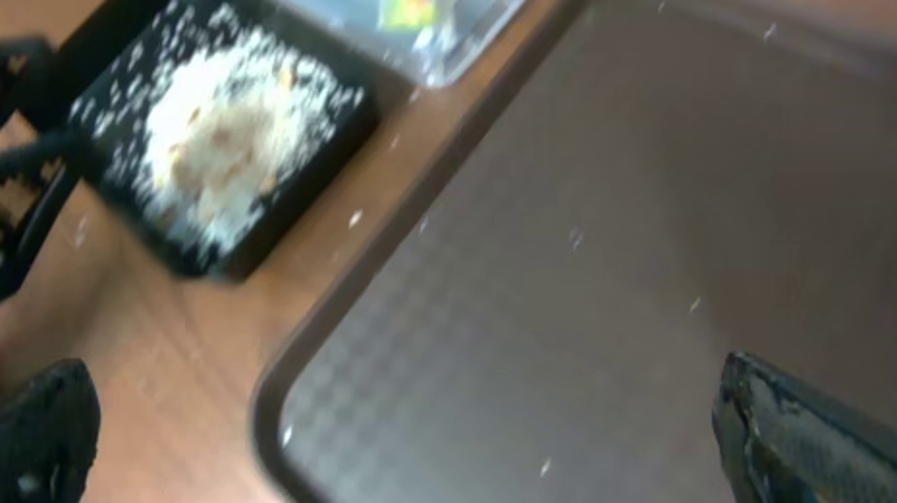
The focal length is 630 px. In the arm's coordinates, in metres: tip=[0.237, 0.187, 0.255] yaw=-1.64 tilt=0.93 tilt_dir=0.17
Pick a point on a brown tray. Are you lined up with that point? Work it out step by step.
Brown tray: pixel (651, 224)
Going straight down, the gripper lands at: (547, 471)
Gap right in the image ≈ 0.070 m
Gap up in the image ≈ 0.128 m
Image right, in the arm's axes = (cos(yaw), sin(yaw)) = (cos(-1.64), sin(-1.64)) = (-0.069, -0.998)
Image up, in the arm's axes = (-sin(yaw), cos(yaw)) = (0.998, -0.069)
Move = gap right × image right + gap up × image up = 0.070 × (-0.069, -0.998) + 0.128 × (0.998, -0.069) = (0.123, -0.079) m
Target = tip + move = (0.237, 0.187) + (0.123, -0.079) = (0.360, 0.108) m
Length of the move = √(0.123² + (-0.079)²) = 0.146 m
Lined up (within 0.02 m)? 0.146 ≥ 0.02, so no
